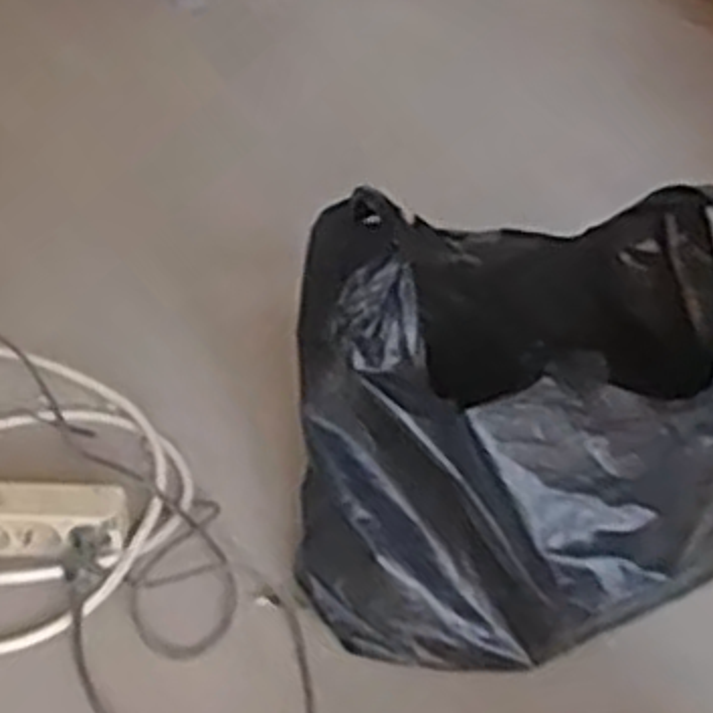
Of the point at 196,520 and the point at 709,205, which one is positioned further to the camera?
the point at 196,520

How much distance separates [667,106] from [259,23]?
2.396 ft

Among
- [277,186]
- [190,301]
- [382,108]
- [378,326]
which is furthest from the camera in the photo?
[382,108]

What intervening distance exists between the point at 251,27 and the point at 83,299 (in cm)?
84.4

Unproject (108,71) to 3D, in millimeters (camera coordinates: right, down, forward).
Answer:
(-409, -469, 1999)

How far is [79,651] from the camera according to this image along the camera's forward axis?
99.0 centimetres

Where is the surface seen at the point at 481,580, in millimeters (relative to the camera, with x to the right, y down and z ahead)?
(103, 184, 981)

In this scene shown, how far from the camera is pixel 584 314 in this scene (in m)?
1.07

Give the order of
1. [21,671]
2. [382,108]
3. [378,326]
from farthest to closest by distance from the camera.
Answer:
[382,108], [21,671], [378,326]

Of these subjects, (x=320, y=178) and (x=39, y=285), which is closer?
(x=39, y=285)

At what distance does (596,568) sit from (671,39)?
4.865ft

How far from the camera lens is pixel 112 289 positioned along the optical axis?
4.959 feet

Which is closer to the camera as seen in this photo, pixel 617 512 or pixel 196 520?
pixel 617 512

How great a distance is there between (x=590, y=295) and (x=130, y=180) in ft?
2.87

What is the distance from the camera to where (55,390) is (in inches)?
48.99

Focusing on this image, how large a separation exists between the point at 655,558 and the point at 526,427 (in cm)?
14.7

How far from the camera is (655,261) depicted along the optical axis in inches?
39.72

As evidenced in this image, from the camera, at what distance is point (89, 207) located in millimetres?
1627

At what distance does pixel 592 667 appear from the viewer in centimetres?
101.6

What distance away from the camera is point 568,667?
3.336 ft

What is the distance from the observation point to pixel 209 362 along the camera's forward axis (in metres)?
1.37

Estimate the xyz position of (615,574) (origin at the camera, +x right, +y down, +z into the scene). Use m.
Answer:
(0.207, 0.174, 0.952)

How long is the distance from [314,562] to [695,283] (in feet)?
1.30
